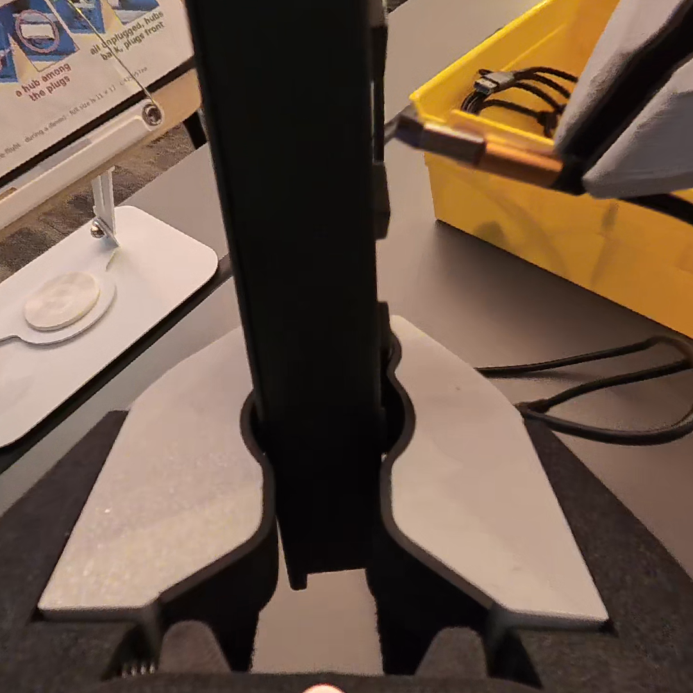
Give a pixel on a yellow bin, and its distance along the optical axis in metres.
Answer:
(646,242), 0.288 metres

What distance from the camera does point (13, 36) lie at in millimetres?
266

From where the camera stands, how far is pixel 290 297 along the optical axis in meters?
0.076

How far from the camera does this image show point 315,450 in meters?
0.090

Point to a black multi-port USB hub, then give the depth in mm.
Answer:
[279,76], 62 mm

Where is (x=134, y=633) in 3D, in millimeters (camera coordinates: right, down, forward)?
(-25, 34, 60)

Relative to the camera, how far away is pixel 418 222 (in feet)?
1.383

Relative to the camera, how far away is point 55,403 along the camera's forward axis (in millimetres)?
355

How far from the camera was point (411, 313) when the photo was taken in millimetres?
365

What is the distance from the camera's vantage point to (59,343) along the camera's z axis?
0.390 meters

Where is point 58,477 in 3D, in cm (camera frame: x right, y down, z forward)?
(-4.5, 2.0, 7.8)

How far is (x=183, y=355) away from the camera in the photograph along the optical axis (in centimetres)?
37.1
